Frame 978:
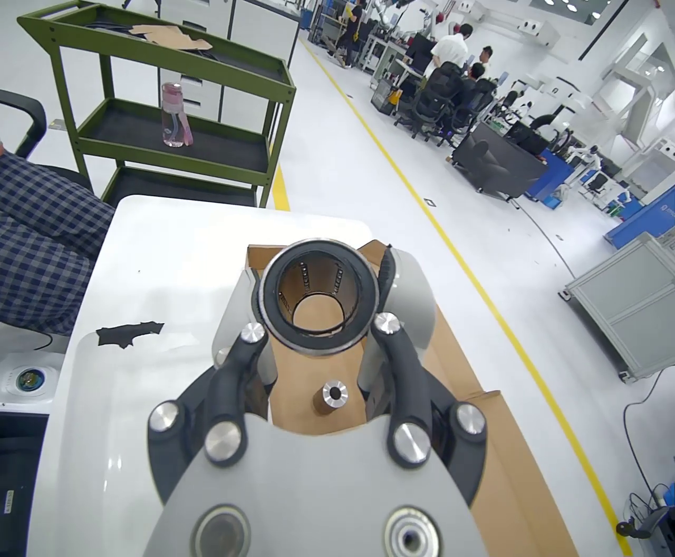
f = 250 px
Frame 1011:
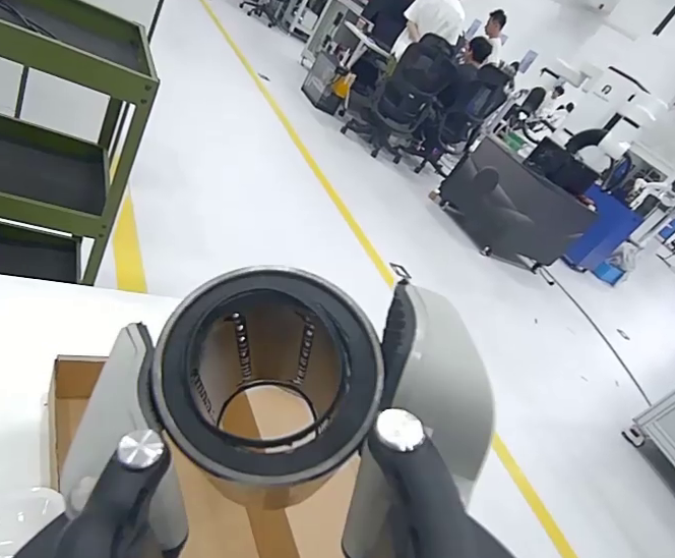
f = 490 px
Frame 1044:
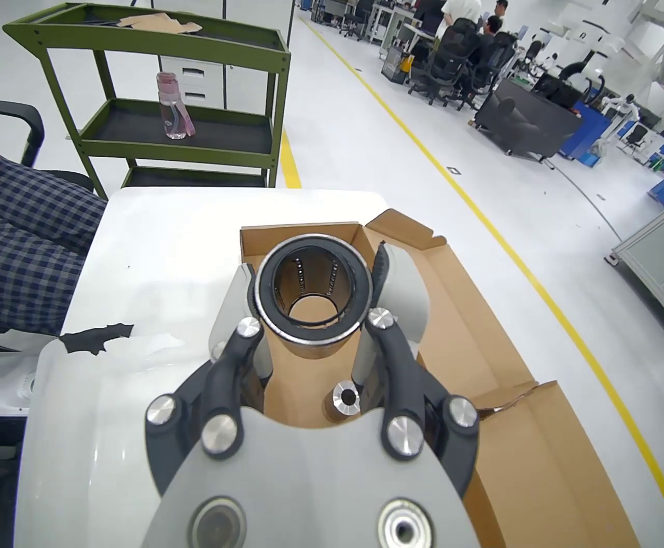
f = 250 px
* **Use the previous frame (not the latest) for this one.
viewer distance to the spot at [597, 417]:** 2.43 metres
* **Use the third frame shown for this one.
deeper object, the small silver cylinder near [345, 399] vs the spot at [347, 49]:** The spot at [347, 49]
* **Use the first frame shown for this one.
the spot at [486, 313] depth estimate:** 1.57 metres
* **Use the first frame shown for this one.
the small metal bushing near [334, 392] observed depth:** 0.36 metres
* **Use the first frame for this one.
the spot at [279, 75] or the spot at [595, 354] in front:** The spot at [279, 75]
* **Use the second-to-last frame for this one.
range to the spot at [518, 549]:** 1.48 metres
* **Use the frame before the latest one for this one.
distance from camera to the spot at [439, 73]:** 3.82 metres
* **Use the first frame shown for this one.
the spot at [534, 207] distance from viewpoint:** 3.35 metres
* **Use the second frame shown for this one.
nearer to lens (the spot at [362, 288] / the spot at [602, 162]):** The spot at [362, 288]
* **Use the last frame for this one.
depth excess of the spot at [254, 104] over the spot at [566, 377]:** 0.57 metres
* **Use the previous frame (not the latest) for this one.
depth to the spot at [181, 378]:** 0.10 metres
